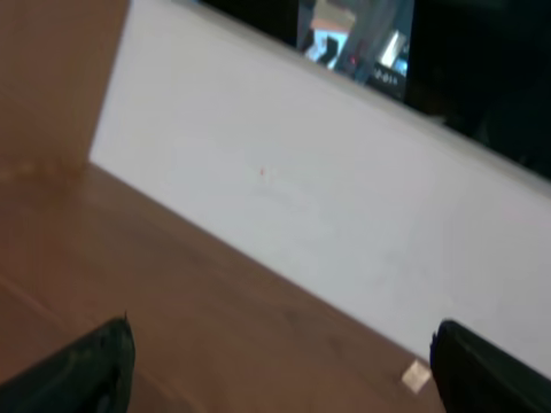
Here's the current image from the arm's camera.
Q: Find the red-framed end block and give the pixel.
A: no red-framed end block in this image
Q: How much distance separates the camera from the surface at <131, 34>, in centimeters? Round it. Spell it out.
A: sixty-eight centimetres
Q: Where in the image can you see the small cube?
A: <416, 375>
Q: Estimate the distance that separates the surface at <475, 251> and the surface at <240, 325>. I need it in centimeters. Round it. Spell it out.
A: forty centimetres
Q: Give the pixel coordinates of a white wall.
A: <350, 207>
